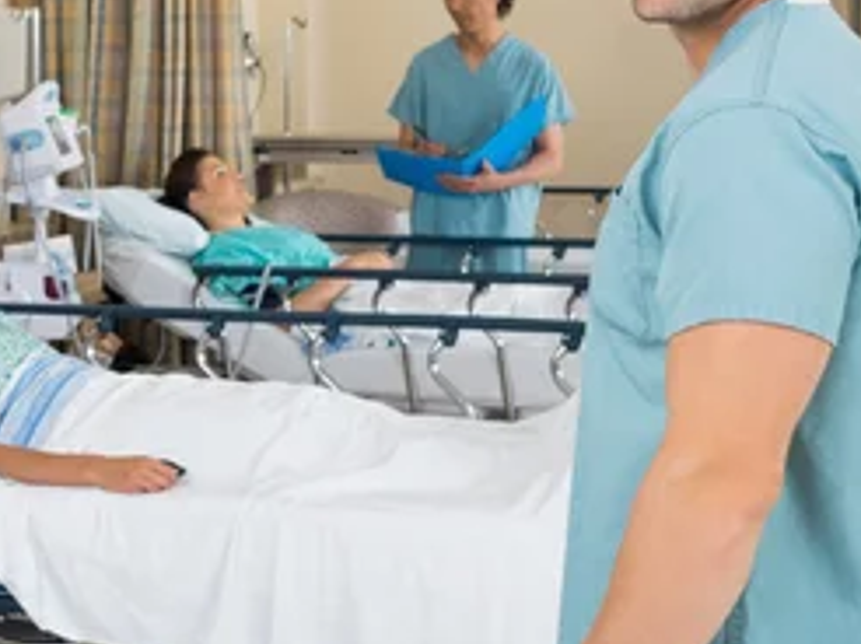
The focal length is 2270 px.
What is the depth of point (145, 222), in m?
6.199
